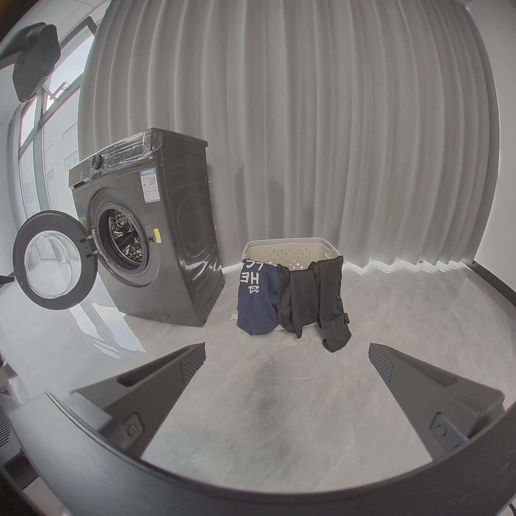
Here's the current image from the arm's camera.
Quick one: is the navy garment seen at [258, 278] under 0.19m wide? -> Yes.
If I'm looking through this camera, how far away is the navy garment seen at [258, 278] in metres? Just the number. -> 0.57
